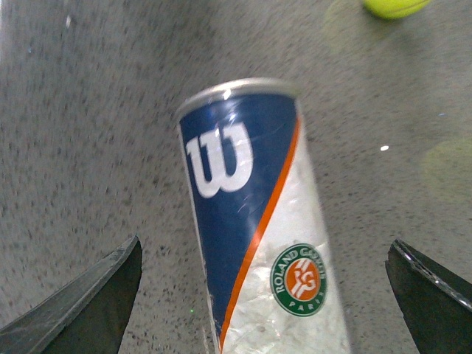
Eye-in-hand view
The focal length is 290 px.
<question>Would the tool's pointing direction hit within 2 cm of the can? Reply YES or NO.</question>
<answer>NO.</answer>
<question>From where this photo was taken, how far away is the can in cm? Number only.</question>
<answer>11.8</answer>
